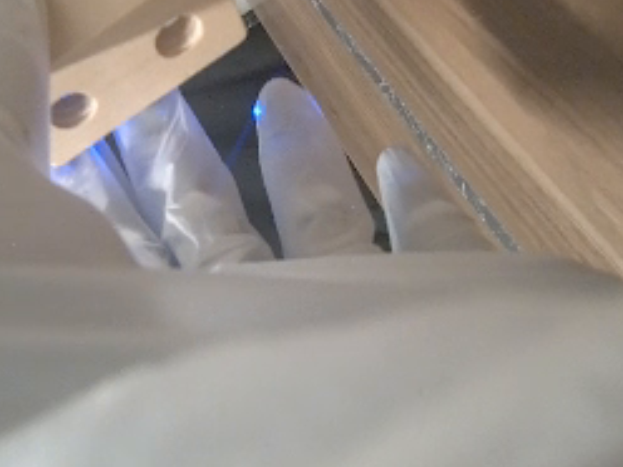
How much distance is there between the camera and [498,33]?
8.17 inches

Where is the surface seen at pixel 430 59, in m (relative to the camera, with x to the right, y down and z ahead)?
(0.055, -0.077, 0.279)

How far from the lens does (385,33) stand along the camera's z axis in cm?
32.0

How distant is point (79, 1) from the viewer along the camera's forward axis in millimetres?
127

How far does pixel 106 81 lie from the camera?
0.448ft

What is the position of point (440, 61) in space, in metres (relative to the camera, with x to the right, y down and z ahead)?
(0.057, -0.073, 0.267)

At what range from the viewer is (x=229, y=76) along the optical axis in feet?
2.55

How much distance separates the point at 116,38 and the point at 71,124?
0.03 metres

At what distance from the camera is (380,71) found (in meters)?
0.37

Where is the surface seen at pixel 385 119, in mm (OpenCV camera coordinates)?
(50, -76, 415)

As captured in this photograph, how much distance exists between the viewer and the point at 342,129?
1.937 feet

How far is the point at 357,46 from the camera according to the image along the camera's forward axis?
38.3cm

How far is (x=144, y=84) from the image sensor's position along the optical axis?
144 mm
